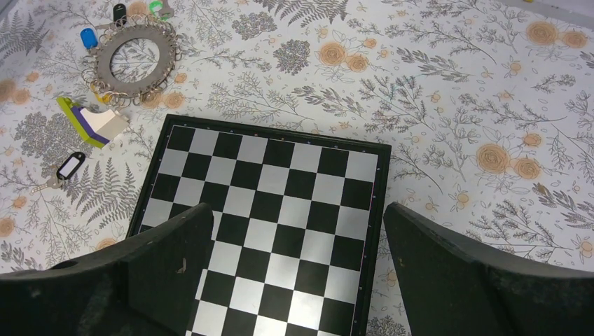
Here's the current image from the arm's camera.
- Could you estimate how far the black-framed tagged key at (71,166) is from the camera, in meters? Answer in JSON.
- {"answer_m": 0.452}
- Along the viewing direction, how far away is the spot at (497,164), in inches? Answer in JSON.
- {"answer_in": 14.9}
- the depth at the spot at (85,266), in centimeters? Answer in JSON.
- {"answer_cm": 7.3}
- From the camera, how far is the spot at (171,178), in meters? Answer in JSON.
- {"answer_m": 0.408}
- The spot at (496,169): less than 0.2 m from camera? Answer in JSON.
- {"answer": false}
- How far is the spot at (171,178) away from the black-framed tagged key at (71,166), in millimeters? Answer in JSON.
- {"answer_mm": 179}
